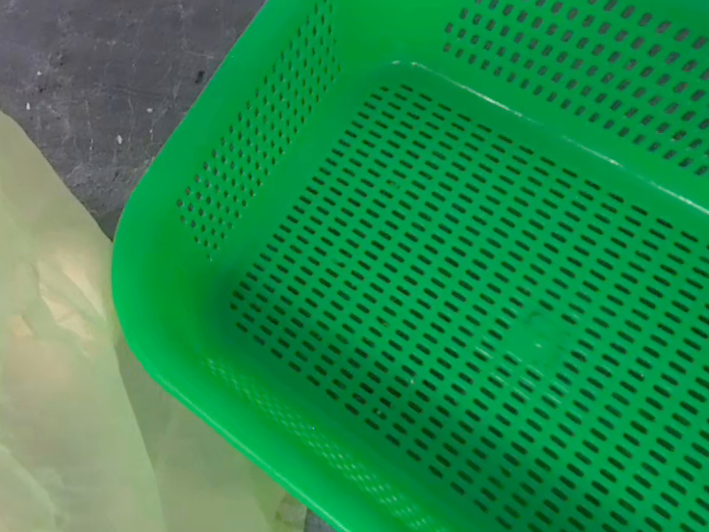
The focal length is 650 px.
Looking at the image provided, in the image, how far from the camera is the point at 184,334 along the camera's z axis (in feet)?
1.044

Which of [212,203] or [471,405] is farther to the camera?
[471,405]

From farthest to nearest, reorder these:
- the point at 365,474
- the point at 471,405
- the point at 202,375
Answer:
the point at 471,405 > the point at 365,474 > the point at 202,375

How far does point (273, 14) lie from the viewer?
32.0 centimetres

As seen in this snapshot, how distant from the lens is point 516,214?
1.355ft

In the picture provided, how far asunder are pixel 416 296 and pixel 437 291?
0.011 m

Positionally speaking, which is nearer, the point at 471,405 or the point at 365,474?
the point at 365,474

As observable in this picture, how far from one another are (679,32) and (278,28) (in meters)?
0.170

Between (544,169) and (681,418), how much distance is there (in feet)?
0.427

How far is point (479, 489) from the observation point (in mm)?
374

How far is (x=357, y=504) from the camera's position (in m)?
0.278

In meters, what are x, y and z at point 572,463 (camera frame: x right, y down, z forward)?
(0.096, 0.089, 0.383)

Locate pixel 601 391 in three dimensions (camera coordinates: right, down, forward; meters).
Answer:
(0.111, 0.057, 0.393)

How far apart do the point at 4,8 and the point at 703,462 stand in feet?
1.551

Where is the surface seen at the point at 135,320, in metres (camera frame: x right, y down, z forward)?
(-0.096, 0.024, 0.282)

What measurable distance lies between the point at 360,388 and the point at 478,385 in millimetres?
58

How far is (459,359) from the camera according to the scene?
1.273 ft

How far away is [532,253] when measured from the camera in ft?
1.334

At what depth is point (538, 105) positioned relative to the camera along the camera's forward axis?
1.361ft

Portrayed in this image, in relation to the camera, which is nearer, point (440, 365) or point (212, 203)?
point (212, 203)

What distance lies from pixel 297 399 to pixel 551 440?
0.122 metres

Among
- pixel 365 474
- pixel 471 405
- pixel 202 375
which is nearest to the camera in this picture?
pixel 202 375

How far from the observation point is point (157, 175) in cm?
29.6
